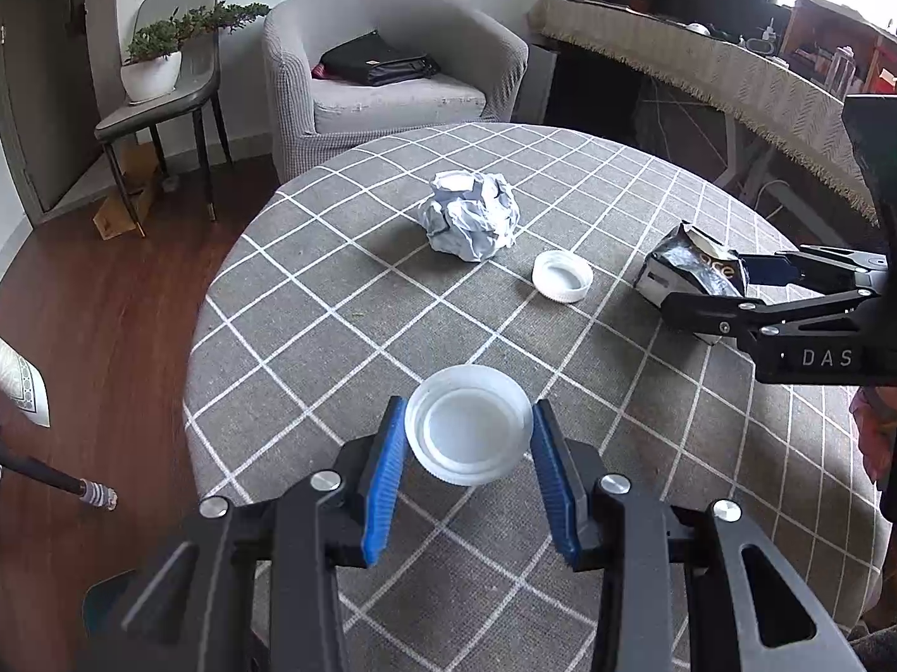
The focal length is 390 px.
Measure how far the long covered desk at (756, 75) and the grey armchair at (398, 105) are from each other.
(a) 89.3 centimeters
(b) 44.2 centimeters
(a)
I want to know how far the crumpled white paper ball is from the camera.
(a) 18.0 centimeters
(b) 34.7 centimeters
(a)
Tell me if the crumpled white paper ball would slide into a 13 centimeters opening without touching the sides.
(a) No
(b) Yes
(b)
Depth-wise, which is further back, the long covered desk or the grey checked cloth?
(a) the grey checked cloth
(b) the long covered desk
(b)
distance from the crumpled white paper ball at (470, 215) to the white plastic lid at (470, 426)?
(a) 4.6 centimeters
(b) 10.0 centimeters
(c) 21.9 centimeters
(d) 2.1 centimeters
(b)
